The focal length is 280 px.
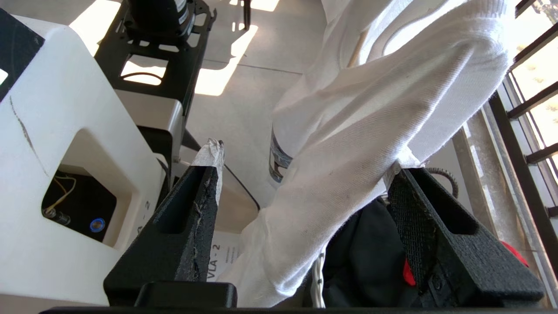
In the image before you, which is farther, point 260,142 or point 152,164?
point 260,142

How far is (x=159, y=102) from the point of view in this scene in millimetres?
403

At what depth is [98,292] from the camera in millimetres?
250

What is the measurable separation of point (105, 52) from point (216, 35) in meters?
0.717

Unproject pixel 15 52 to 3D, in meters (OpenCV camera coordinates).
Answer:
(-0.127, -0.050, 0.135)

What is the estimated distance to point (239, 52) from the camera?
3.483ft

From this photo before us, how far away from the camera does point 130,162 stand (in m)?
0.274

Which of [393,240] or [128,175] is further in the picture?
[393,240]

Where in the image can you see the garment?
(362, 144)

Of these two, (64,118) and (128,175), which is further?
(128,175)

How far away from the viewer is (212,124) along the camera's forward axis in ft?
2.909

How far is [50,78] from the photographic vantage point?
0.154 meters

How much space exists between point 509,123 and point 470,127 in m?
0.092

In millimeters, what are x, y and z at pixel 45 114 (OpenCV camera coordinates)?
(-130, -24, 155)

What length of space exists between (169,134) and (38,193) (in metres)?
0.237

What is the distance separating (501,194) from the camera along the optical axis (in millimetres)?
707

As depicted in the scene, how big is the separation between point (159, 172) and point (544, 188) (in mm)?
834

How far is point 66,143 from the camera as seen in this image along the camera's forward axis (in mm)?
175
